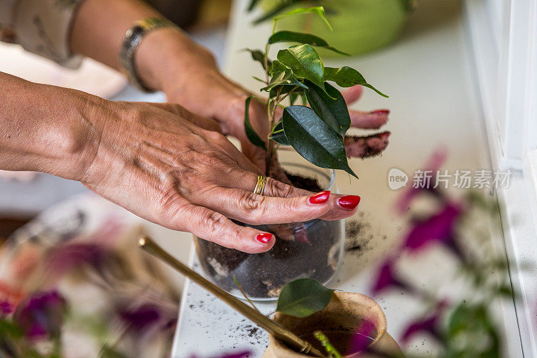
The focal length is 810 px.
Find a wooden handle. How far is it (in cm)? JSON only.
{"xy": [231, 299], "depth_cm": 45.2}
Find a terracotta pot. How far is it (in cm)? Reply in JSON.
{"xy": [339, 322], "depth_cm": 47.8}
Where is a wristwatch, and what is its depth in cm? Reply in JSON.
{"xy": [134, 44], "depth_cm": 71.5}
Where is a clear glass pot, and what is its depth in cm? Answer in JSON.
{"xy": [284, 254], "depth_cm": 52.9}
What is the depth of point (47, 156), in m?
0.525
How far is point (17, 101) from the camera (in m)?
0.518
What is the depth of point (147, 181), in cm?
52.3
